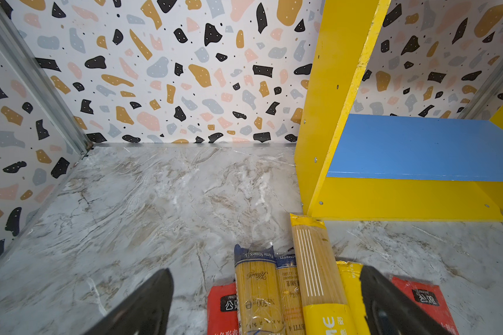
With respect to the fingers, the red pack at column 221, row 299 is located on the left.
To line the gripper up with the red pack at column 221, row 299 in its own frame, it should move 6.9 centimetres to the left and 21.5 centimetres down.
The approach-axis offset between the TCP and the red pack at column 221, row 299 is 12.8 centimetres.
